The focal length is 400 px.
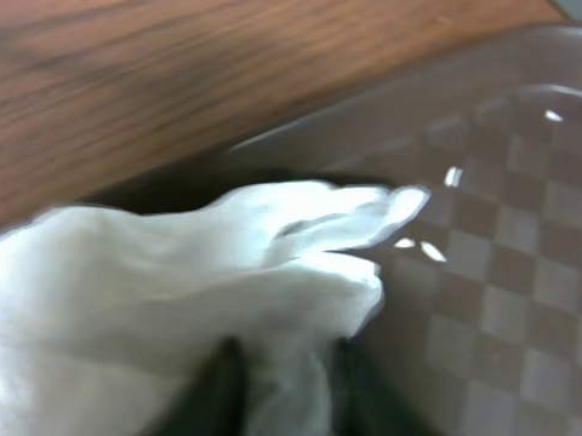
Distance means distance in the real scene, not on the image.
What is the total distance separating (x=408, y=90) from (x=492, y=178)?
0.127 ft

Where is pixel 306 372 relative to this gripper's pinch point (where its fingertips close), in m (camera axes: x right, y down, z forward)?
(0.005, 0.001, -0.006)

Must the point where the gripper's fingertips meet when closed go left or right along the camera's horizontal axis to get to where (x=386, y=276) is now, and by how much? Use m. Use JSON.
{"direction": "right", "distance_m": 0.027}

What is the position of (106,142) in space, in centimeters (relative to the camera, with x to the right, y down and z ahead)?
(-6.0, -2.4, 12.6)

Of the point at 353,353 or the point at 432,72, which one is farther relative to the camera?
the point at 432,72

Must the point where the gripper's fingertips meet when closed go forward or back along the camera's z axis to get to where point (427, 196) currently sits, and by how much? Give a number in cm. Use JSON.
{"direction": "forward", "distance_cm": 2.1}

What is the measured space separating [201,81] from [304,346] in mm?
95

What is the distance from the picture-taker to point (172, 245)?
3.79 inches

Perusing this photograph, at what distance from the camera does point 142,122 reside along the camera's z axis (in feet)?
0.423

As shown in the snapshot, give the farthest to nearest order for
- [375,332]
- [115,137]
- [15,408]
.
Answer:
[115,137] > [375,332] > [15,408]

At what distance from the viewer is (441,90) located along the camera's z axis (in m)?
0.127

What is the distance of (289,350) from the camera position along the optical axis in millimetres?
90

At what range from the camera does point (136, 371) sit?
86 mm

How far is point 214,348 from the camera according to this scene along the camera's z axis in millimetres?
89

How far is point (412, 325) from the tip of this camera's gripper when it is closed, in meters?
0.035

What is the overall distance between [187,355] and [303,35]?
0.115 m

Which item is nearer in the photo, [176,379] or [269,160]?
[176,379]

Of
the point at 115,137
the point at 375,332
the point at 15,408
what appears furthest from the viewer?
the point at 115,137

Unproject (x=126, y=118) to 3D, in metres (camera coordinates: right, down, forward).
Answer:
(-0.054, -0.033, 0.130)

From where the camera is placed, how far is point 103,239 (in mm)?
94

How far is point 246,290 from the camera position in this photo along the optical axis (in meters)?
0.094

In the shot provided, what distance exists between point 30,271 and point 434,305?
100 millimetres

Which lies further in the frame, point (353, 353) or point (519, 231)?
point (519, 231)

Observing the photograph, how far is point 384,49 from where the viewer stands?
0.140 meters

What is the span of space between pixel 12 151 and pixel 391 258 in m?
0.123

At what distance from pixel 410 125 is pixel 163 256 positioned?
0.084 m

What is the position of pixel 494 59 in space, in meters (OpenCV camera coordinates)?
(0.067, -0.052, 0.129)
